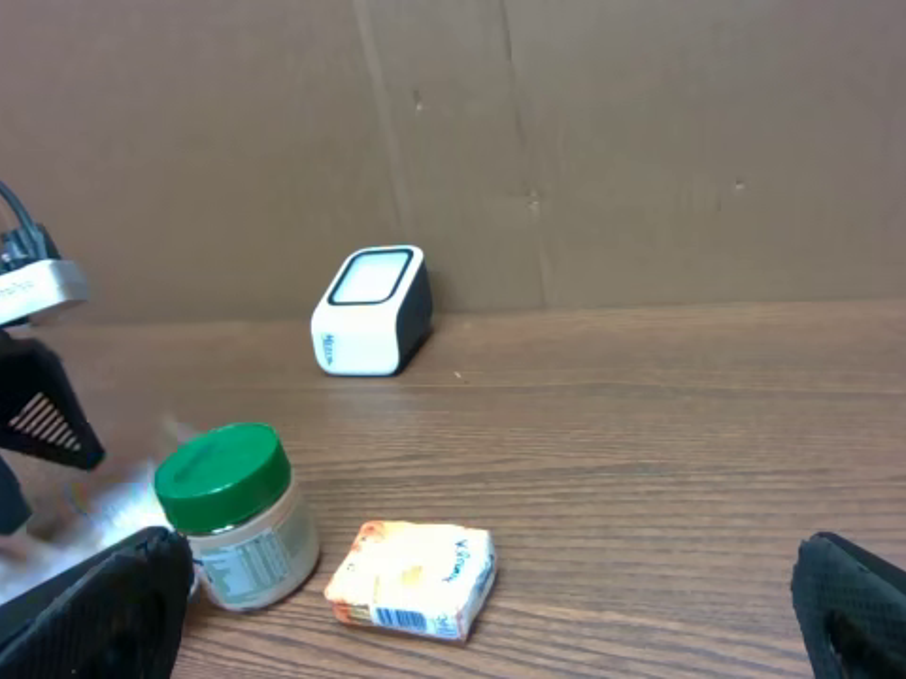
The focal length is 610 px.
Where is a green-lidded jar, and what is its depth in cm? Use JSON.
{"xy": [234, 506], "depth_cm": 30.8}
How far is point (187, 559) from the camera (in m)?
0.093
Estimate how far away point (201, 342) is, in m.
0.731
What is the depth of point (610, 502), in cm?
37.4
